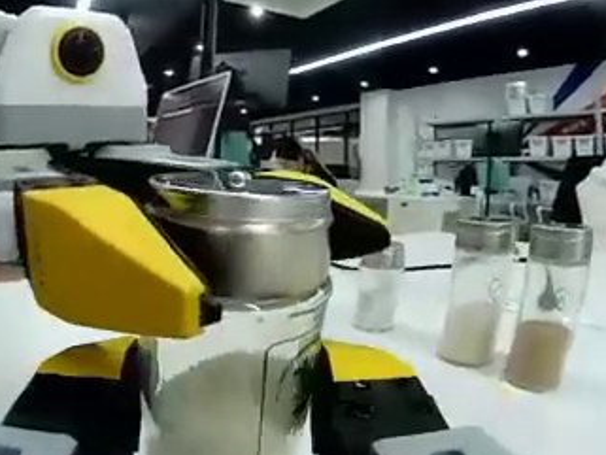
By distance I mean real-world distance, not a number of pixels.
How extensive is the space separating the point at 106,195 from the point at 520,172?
17.833ft

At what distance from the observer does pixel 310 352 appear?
0.096 m

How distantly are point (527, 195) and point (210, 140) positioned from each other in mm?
4771

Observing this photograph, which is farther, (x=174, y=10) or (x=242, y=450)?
(x=174, y=10)

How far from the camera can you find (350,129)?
5700 millimetres

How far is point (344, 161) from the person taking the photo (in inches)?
225.53

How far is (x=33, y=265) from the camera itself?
7.0 cm

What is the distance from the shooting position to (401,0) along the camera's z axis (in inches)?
142.90

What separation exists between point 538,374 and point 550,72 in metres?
5.683

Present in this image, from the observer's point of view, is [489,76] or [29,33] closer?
[29,33]

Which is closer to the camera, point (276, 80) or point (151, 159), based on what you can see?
point (151, 159)

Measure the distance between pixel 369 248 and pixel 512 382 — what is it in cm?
24.4

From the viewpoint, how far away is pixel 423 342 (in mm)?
370

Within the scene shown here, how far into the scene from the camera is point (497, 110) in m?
4.937

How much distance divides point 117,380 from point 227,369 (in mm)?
27

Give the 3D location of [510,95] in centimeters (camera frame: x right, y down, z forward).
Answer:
(283.6, -158.7, 458.5)

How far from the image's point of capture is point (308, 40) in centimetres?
480.6

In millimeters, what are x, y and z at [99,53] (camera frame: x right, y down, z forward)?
(-86, -73, 142)

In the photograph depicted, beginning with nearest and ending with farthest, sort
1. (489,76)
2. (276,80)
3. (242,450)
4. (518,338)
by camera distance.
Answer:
1. (242,450)
2. (518,338)
3. (276,80)
4. (489,76)

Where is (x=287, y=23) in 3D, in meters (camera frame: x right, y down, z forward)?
(-0.111, -2.374, 4.252)

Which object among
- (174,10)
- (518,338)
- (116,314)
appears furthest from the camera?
(174,10)

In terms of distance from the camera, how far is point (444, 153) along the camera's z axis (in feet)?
17.509

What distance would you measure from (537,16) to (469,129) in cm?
188.7
